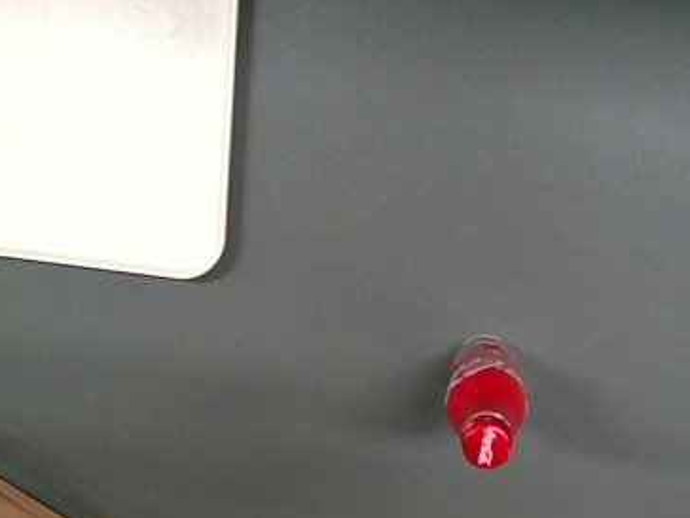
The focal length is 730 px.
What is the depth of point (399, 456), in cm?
60.0
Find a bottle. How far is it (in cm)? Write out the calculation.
Location: (488, 399)
Endpoints: (446, 402), (526, 402)
Apparent size = 526 - 446 = 80 px
Actual size ≈ 4.9 cm
Distance from the camera = focal length × actual size / apparent size = 730 × 4.9 / 80 = 44.7 cm
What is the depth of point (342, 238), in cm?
56.3
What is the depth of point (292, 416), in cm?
59.6
